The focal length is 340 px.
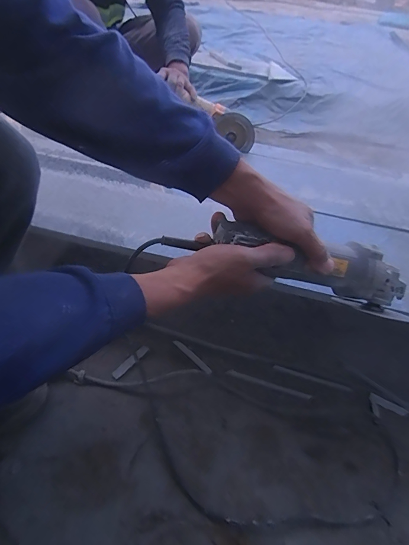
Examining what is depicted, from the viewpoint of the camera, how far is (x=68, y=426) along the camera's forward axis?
526mm

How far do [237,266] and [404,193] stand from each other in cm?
59.3

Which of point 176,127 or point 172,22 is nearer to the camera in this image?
point 176,127

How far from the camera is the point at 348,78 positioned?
1804mm

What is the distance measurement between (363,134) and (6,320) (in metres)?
1.64

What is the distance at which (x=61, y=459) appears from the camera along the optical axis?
0.50 m

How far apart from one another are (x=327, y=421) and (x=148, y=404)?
12.15 inches

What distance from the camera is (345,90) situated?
1.70 meters

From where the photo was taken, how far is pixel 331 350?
0.70m

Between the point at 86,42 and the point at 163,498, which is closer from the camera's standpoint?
the point at 86,42

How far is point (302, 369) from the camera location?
66.3 cm

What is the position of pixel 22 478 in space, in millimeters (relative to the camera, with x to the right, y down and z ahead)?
(-258, 290, 478)

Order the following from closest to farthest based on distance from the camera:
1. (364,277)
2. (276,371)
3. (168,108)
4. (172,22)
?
(168,108) → (364,277) → (276,371) → (172,22)

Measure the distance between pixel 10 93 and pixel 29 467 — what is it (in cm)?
48.5

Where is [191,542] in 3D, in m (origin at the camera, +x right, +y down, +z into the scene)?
(-0.018, 0.366, 0.468)

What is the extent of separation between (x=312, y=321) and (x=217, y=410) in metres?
0.30

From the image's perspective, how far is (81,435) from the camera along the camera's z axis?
1.718 feet

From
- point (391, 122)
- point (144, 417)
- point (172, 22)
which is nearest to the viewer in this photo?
point (144, 417)

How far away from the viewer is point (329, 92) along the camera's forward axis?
170.5cm

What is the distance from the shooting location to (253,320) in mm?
741

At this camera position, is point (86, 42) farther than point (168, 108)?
No

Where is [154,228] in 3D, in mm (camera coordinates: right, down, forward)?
(-86, -74, 579)

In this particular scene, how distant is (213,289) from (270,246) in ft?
0.28
